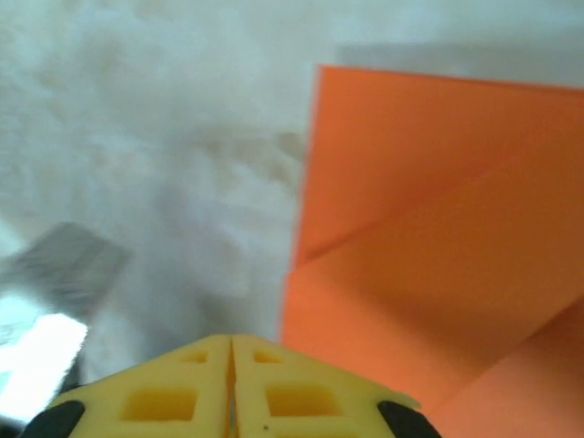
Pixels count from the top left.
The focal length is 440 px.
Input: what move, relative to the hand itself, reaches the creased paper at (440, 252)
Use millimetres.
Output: right: 49, then up: 15, then forward: 17
